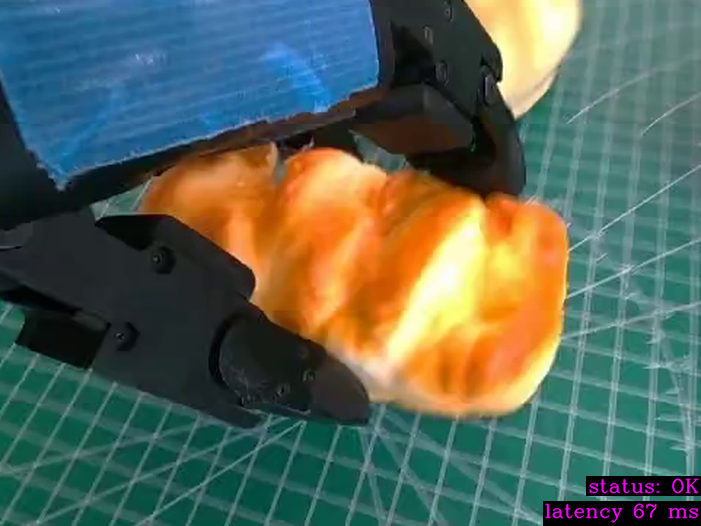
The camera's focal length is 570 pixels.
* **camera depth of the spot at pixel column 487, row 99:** 12 centimeters.
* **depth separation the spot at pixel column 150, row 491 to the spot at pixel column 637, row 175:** 4 centimeters.
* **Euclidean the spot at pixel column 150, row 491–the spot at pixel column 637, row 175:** 17 centimeters.
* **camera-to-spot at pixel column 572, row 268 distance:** 17 centimeters.
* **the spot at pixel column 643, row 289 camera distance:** 16 centimeters.
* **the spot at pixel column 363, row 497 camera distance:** 14 centimeters.
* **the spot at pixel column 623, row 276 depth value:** 16 centimeters.
